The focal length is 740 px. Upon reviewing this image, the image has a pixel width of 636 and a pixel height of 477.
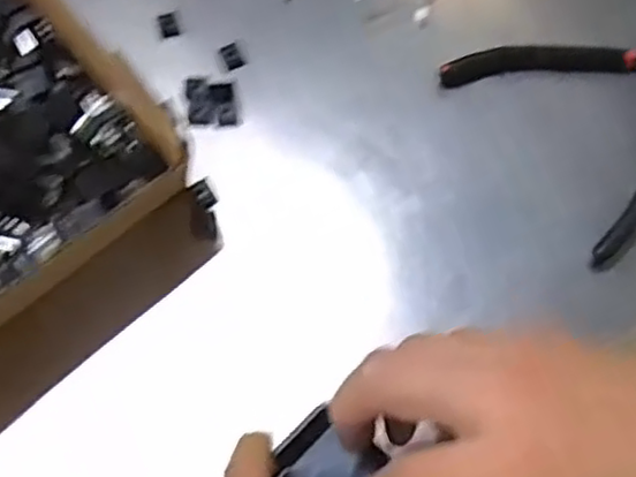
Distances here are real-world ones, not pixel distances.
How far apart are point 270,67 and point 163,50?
0.187 ft

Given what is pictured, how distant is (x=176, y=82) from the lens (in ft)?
1.301

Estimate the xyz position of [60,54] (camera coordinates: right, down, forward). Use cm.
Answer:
(-12.2, -8.8, 37.0)

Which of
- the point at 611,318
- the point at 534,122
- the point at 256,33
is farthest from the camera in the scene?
the point at 256,33

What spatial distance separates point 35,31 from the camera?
0.371 metres

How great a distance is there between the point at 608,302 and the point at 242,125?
204mm

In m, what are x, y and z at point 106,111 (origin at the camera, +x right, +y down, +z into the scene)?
(-0.097, -0.059, 0.355)

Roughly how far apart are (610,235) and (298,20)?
0.669 ft

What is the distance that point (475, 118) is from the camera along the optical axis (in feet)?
1.255

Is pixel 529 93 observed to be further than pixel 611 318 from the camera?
Yes

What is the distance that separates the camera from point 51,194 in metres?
0.346

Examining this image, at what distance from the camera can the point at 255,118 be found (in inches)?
15.56

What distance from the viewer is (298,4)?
420 mm

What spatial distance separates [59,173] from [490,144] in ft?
0.681

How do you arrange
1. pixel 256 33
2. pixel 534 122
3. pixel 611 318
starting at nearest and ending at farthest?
pixel 611 318 → pixel 534 122 → pixel 256 33

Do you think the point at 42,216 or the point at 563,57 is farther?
the point at 563,57

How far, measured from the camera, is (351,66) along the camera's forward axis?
0.403 metres

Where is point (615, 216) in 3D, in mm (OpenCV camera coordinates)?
(143, -11, 347)

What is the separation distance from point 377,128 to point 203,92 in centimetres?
9.3

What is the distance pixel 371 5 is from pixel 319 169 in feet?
0.338

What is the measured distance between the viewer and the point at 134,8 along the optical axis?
1.380ft

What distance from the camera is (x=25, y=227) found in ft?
1.118

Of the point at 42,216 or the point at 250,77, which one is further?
the point at 250,77
